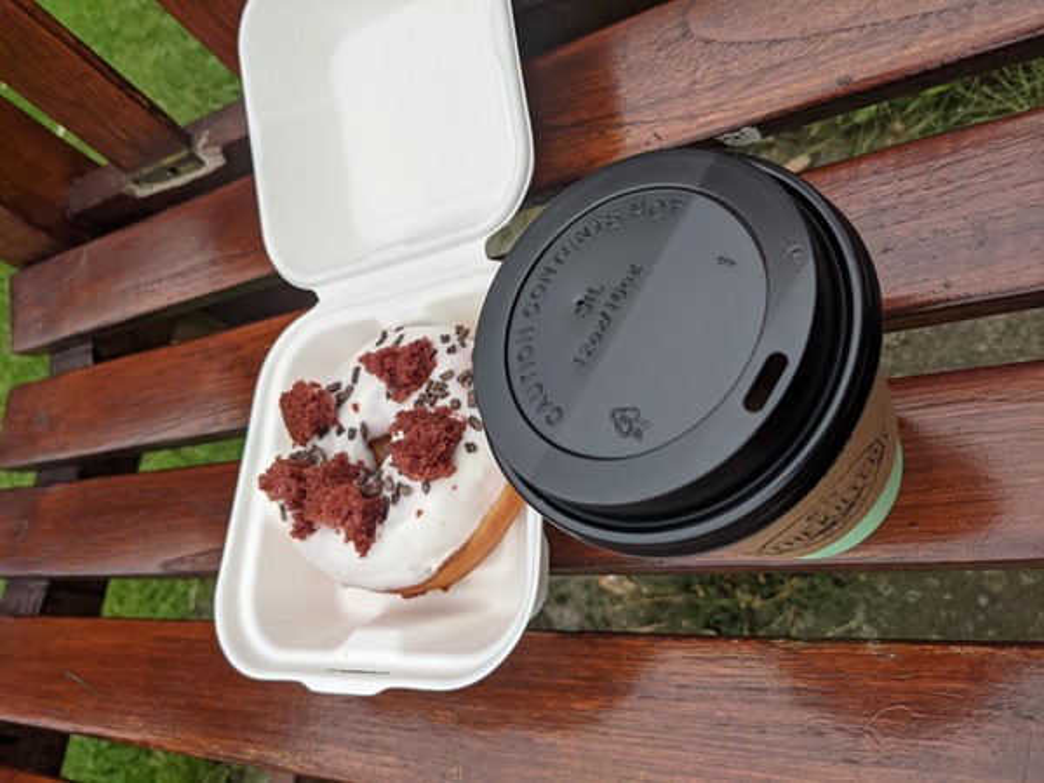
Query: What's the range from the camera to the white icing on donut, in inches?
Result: That's 17.2 inches.
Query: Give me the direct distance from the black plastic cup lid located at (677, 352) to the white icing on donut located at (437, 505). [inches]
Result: Just about 4.8 inches.
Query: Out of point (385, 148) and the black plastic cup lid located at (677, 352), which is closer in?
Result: The black plastic cup lid located at (677, 352) is the nearer one.
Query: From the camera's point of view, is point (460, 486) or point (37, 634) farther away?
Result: The farther one is point (37, 634).
